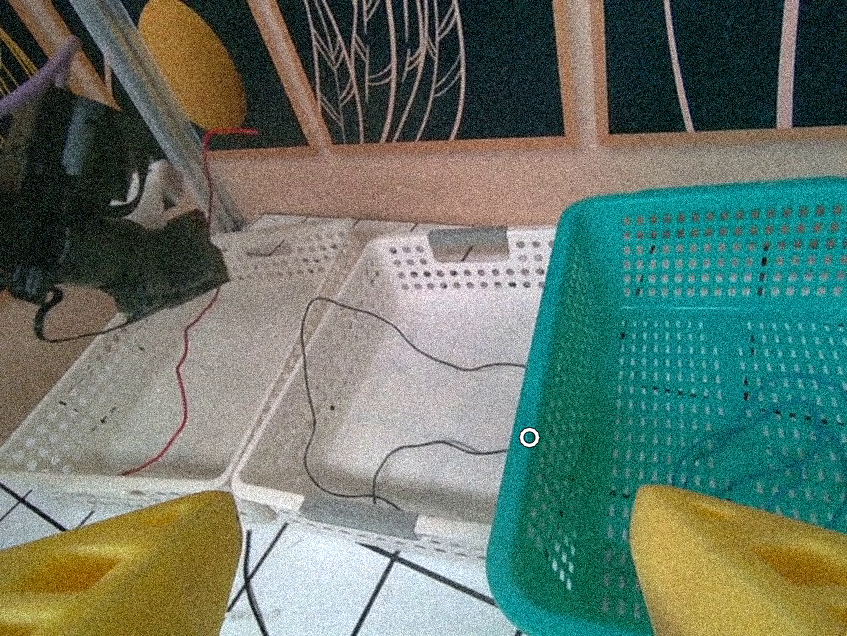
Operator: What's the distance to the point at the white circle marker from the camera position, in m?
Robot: 0.294m
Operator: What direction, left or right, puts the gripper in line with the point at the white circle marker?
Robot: right
